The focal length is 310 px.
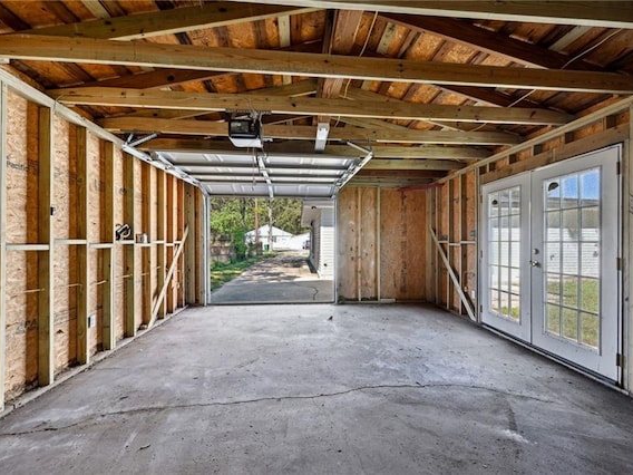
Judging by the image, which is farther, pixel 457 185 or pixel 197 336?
pixel 457 185

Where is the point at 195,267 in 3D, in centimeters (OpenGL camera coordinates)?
(-239, -58, -609)

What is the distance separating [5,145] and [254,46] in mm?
2013

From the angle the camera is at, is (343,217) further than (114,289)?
Yes

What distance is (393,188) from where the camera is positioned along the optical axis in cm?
646

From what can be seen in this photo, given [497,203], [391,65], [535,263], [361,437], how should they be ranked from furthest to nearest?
[497,203] > [535,263] > [391,65] > [361,437]

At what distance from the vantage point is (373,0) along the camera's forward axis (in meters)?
1.62

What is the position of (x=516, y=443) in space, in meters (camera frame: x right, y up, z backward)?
(1.26, -1.29, -1.93)

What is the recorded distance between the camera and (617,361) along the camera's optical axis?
2655mm

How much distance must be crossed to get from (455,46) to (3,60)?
11.0 feet

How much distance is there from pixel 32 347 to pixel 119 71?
2512 millimetres

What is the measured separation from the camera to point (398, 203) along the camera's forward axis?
21.4 ft

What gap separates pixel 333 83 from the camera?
8.98 ft

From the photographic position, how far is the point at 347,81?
298cm

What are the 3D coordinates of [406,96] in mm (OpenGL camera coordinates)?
(1006, 1578, -3429)

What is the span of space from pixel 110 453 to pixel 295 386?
4.43ft

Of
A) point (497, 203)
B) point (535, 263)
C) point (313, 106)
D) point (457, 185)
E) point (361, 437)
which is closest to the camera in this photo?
point (361, 437)

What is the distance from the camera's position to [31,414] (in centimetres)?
227

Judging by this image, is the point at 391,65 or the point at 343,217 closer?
the point at 391,65

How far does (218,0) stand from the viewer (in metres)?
2.05

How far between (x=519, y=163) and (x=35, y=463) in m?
5.18

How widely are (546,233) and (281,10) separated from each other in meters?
3.49

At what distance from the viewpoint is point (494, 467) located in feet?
5.64
